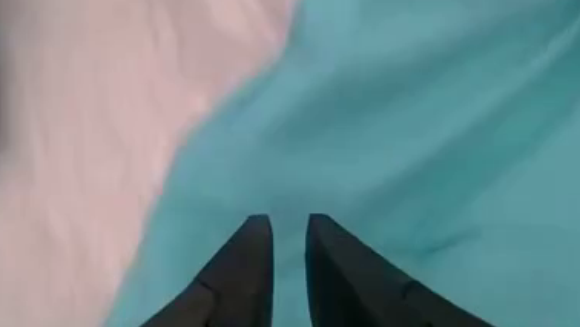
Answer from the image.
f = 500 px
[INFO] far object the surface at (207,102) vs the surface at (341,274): the surface at (207,102)
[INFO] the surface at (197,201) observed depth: 17.7 cm
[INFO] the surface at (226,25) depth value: 21.1 cm
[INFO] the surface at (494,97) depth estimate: 19.6 cm
